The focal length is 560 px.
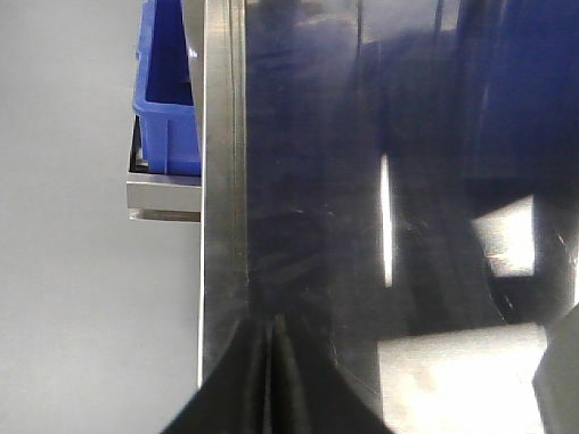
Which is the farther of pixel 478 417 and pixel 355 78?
pixel 355 78

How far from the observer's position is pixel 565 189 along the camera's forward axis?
0.359 m

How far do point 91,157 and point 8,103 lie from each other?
0.313 metres

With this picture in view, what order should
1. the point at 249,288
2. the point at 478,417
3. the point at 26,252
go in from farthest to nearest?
the point at 26,252 → the point at 249,288 → the point at 478,417

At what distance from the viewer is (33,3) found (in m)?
1.695

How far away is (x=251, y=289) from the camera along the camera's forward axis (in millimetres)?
299

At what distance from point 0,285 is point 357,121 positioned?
1034 mm

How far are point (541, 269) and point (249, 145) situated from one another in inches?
7.43

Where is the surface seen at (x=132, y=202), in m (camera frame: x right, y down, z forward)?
(-0.261, -0.024, 0.930)

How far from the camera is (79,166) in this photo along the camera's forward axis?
134.9cm

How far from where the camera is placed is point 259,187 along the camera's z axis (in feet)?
1.127

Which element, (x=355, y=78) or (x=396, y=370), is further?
(x=355, y=78)

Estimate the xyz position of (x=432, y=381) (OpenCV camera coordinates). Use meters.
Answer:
(0.069, 0.080, 0.276)

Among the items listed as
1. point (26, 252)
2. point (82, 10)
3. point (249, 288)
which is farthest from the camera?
point (82, 10)

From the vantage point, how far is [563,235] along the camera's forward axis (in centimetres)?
33.8

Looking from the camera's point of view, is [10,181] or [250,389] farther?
[10,181]

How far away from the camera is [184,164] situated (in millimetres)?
889

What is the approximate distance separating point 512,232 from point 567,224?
35 millimetres

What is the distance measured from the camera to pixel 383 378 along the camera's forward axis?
27.4cm

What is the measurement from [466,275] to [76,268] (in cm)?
103.8

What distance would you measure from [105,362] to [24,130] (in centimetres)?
68.2

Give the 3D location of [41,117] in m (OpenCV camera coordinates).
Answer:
(-0.643, -0.257, 1.442)

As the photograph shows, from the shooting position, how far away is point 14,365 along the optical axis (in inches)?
42.02
